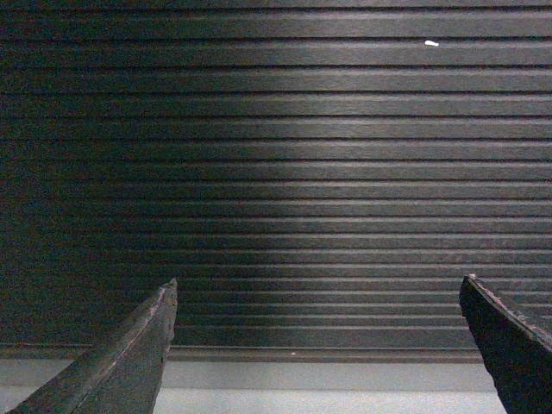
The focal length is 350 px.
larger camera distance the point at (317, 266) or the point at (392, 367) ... The point at (392, 367)
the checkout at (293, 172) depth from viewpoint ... 37 centimeters
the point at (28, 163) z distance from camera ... 37 centimeters
